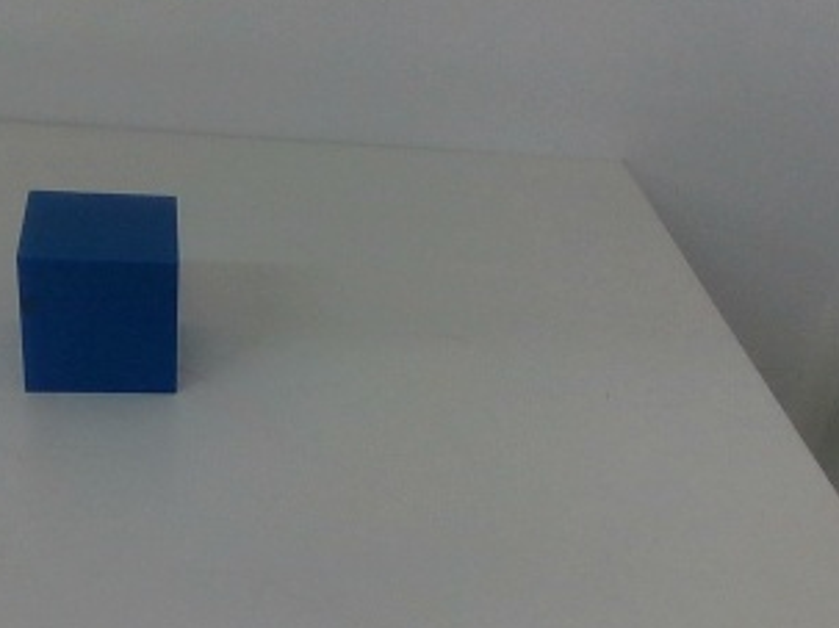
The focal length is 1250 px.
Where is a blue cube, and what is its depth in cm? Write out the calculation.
Pixel: (101, 236)
Edges: (20, 291), (175, 291)
Apparent size = 175 - 20 = 155 px
True size ≈ 5.0 cm
Depth = focal length * true size / apparent size = 1250 * 5.0 / 155 = 40.3 cm
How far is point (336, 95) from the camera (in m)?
0.639
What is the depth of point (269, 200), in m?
0.591
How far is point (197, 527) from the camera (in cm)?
37.2
